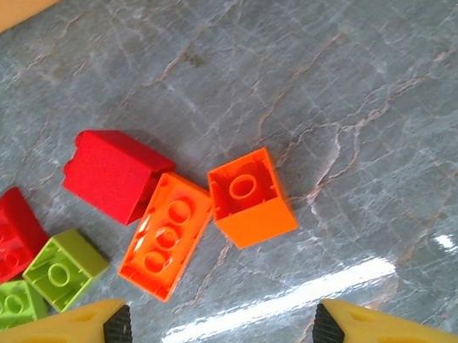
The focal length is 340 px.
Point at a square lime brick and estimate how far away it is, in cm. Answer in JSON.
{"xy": [68, 264], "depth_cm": 18.4}
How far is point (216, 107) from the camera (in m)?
0.172
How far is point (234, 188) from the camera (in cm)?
15.8
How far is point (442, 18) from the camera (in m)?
0.145
